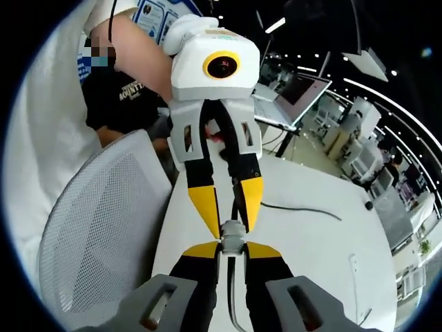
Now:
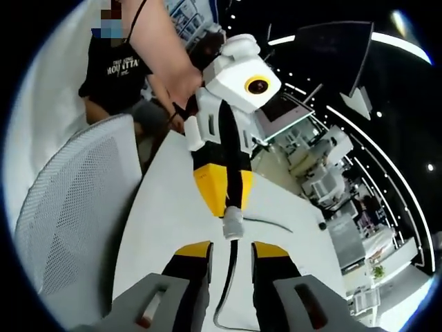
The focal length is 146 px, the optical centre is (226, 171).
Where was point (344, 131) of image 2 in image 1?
[368, 101]
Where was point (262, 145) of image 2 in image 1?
[291, 131]
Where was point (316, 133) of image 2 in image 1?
[342, 109]
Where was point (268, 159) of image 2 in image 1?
[302, 146]
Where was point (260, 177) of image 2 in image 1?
[298, 166]
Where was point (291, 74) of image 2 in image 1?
[299, 56]
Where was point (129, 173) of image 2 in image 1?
[157, 185]
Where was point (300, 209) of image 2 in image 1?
[344, 192]
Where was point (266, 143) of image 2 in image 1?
[294, 128]
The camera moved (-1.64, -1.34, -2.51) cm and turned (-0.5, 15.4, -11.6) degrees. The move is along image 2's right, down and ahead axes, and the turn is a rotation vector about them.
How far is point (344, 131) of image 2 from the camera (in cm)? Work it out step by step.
Same point in image 1: (368, 101)
Lens distortion: too large to triangulate
Estimated depth ≈ 407.0 cm
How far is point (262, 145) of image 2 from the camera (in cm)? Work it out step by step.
Same point in image 1: (291, 131)
Lens distortion: too large to triangulate
Estimated depth ≈ 57.0 cm
